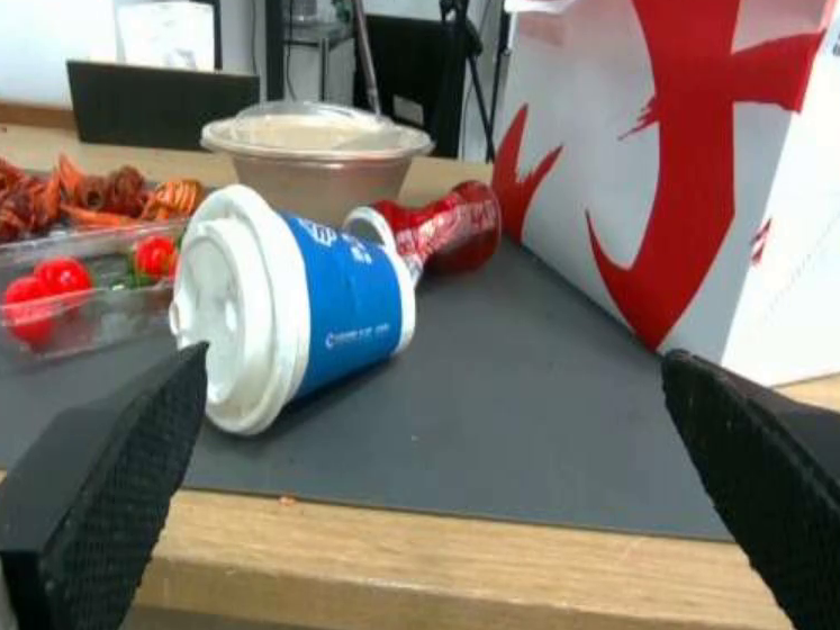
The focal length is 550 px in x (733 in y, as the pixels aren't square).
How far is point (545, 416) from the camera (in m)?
0.31
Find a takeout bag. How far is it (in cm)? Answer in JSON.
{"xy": [744, 156], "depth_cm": 30.7}
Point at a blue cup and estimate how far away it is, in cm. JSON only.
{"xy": [296, 302], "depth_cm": 24.1}
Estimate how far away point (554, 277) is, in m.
0.48
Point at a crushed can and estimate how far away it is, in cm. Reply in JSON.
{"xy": [441, 225], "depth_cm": 41.1}
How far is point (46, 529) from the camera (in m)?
0.07
